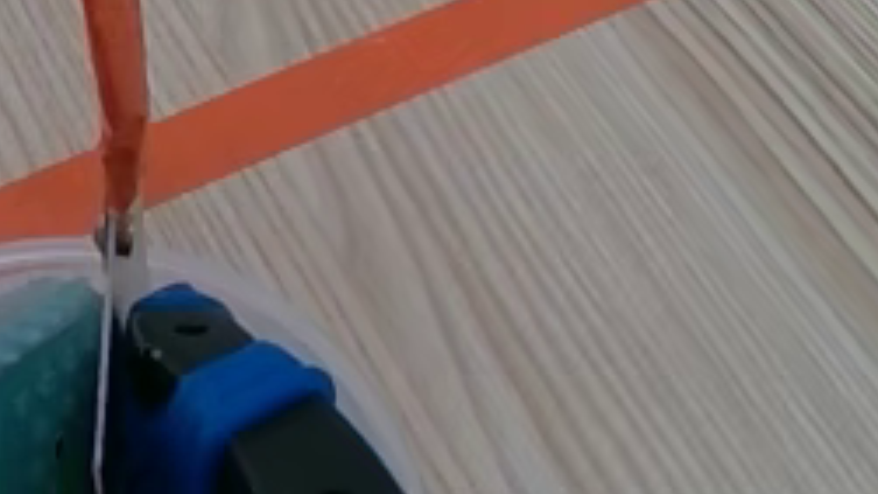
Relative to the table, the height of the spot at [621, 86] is 0.0 cm.
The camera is 23.5 cm above the table.
